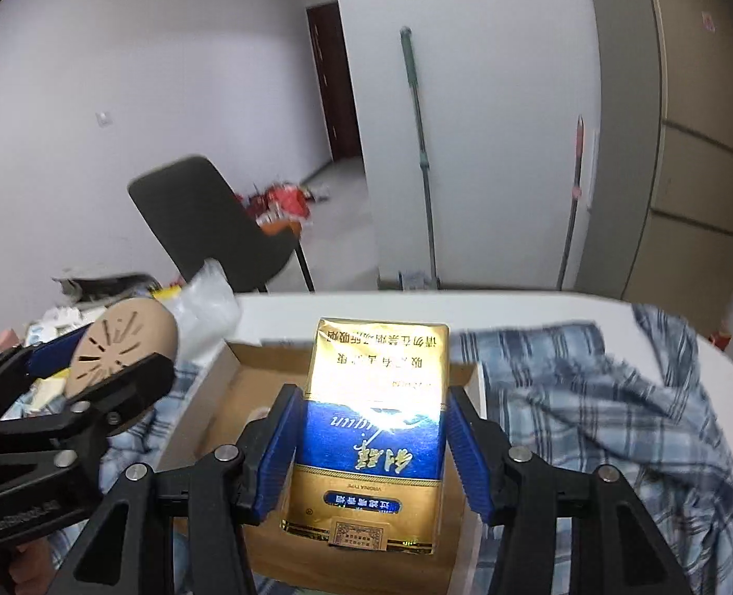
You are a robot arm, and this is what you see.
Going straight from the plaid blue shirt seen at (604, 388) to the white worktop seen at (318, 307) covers 13.1 inches.
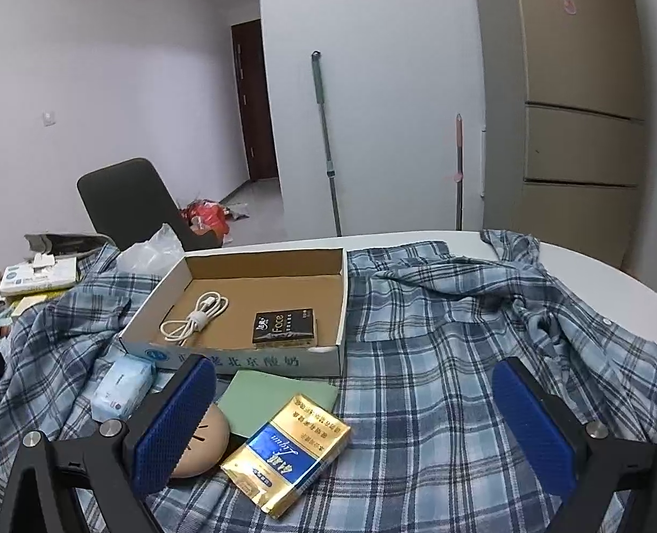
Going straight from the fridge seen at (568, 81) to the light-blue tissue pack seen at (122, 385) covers 48.5 inches.
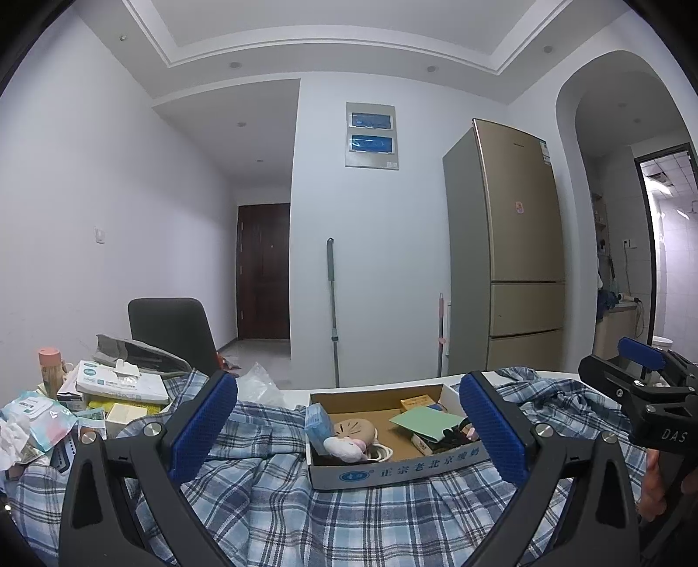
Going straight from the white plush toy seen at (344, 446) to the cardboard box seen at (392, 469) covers 2.4 inches.
